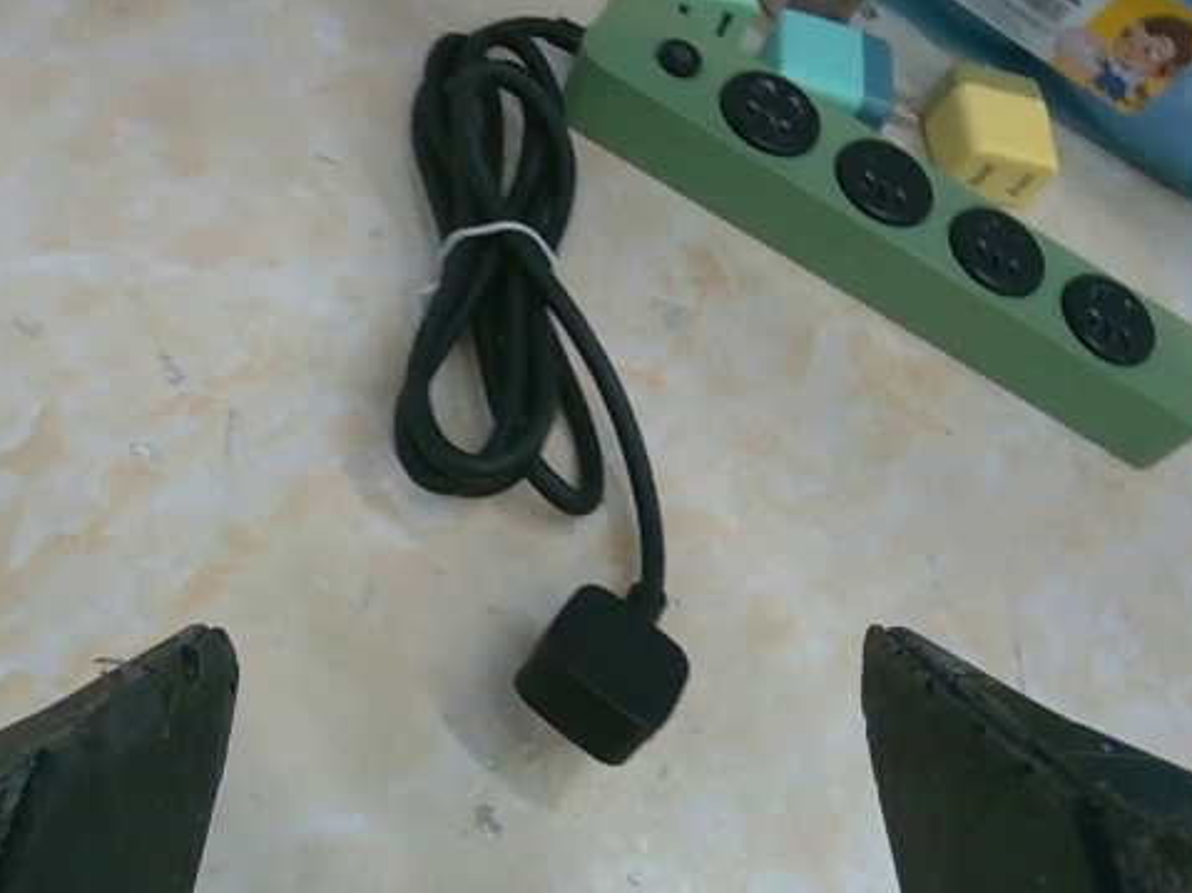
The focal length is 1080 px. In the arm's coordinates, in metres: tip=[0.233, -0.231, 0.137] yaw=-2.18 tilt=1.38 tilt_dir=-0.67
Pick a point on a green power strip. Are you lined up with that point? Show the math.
Green power strip: at (678, 98)
Where the gripper would land if lowered vertically: (406, 841)
Gap right in the picture ≈ 0.069 m
Gap up in the picture ≈ 0.233 m
Picture right, in the arm's axes = (cos(yaw), sin(yaw)) = (cos(-2.18), sin(-2.18)) = (-0.572, -0.820)
Picture up, in the arm's axes = (-sin(yaw), cos(yaw)) = (0.820, -0.572)
Move = gap right · picture right + gap up · picture up = 0.069 · (-0.572, -0.820) + 0.233 · (0.820, -0.572) = (0.152, -0.190) m
New position = tip + move = (0.233, -0.231) + (0.152, -0.190) = (0.385, -0.421) m
Length of the move = √(0.152² + (-0.190)²) = 0.243 m
Lined up (within 0.02 m)? 0.243 ≥ 0.02, so no
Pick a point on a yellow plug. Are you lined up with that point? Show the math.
Yellow plug: at (986, 115)
Where the gripper would land if lowered vertically: (406, 841)
Gap right in the picture ≈ 0.195 m
Gap up in the picture ≈ 0.266 m
Picture right, in the arm's axes = (cos(yaw), sin(yaw)) = (cos(-2.18), sin(-2.18)) = (-0.572, -0.820)
Picture up, in the arm's axes = (-sin(yaw), cos(yaw)) = (0.820, -0.572)
Move = gap right · picture right + gap up · picture up = 0.195 · (-0.572, -0.820) + 0.266 · (0.820, -0.572) = (0.107, -0.312) m
New position = tip + move = (0.233, -0.231) + (0.107, -0.312) = (0.340, -0.543) m
Length of the move = √(0.107² + (-0.312)²) = 0.330 m
Lined up (within 0.02 m)? 0.330 ≥ 0.02, so no
